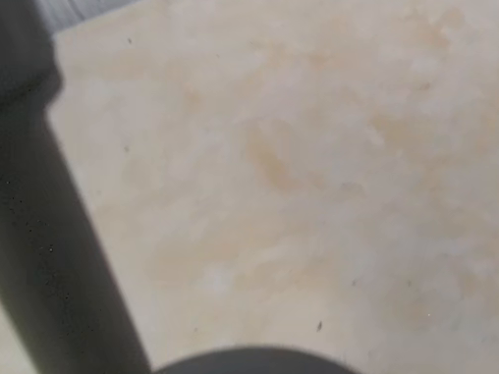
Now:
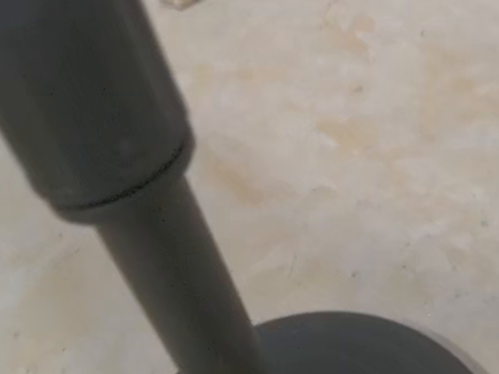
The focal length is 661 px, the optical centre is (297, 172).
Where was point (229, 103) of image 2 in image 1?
[290, 86]
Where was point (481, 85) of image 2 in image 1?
out of view
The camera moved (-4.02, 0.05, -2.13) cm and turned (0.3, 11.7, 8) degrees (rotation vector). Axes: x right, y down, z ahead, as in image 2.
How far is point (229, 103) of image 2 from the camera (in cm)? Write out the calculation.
Match in image 1: (290, 86)
Lens distortion: small, but non-square pixels can throw off triangulation
Estimated depth ~ 34.5 cm
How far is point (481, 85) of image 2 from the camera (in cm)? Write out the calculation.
Match in image 1: out of view, so can't triangulate
Estimated depth ~ 29.6 cm
